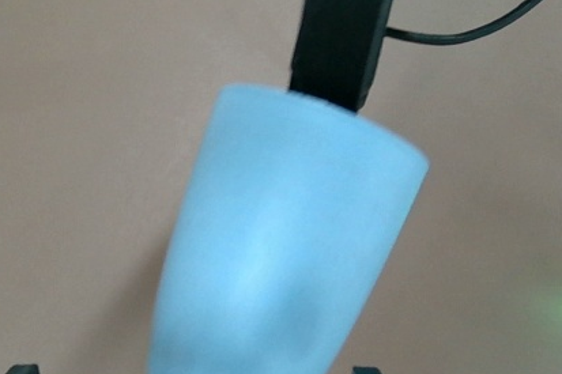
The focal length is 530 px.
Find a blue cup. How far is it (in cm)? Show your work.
Location: (301, 193)
Edge pixels: (176, 228), (361, 308)
Span in pixels = √((361 − 176)² + (308 − 228)²) = 202 px
Physical span ≈ 8.3 cm
Distance = focal length × physical span ÷ span in pixels = 530 × 8.3 ÷ 202 = 21.8 cm
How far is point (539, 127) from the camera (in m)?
0.796
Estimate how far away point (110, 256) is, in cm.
65.6
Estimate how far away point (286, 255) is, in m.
0.199
